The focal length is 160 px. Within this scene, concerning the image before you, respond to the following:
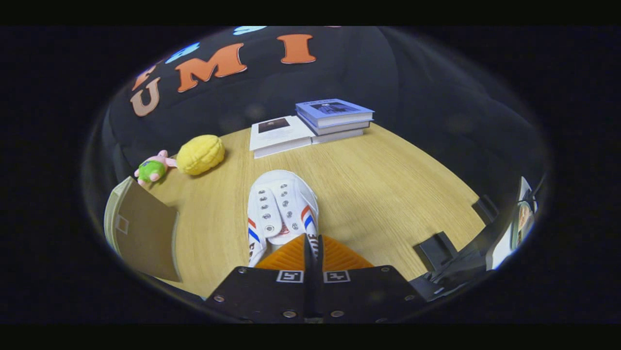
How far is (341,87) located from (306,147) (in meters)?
0.597

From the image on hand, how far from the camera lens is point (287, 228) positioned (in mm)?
150

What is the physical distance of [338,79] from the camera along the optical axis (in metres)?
0.687

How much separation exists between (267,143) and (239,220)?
0.247 m

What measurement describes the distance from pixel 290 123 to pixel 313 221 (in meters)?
0.470

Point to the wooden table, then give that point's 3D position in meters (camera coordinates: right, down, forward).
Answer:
(388, 194), at (0.127, 0.027, 0.256)

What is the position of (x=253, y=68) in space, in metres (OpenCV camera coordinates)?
(-0.293, -0.617, 0.526)

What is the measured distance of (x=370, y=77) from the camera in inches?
27.77

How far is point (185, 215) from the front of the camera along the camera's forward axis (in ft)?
0.896

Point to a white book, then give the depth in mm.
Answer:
(279, 133), 449 mm

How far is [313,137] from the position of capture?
41.7 centimetres

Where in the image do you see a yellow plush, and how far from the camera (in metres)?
[200, 154], 0.330 metres

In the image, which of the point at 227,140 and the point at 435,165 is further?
the point at 227,140

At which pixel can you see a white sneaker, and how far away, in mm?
[281,206], 168 mm

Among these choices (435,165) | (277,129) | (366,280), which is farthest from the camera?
(277,129)

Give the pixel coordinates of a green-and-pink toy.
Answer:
(153, 169)

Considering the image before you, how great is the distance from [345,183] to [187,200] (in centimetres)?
39.3

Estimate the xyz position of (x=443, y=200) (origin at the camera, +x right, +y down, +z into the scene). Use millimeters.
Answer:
(233, 40, 219)

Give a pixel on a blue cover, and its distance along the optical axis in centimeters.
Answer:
[335,113], 39.4 centimeters

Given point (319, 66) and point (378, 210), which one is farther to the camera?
point (319, 66)

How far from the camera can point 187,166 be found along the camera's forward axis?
318 millimetres

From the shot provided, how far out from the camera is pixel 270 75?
0.585 metres

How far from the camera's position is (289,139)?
1.341 ft
